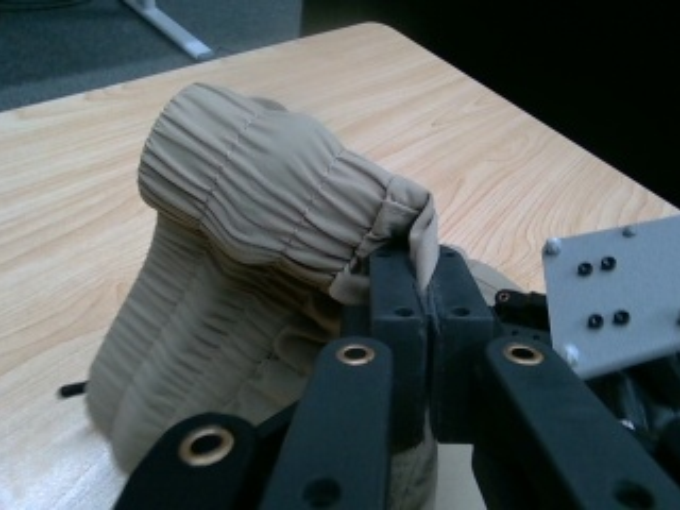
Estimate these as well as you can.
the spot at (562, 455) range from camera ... 5 centimetres
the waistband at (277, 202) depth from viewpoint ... 10 centimetres
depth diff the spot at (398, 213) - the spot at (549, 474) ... 5 centimetres
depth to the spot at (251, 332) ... 13 centimetres
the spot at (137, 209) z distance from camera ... 29 centimetres
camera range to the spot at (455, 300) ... 9 centimetres
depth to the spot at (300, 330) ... 13 centimetres
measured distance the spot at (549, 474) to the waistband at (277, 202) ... 7 centimetres
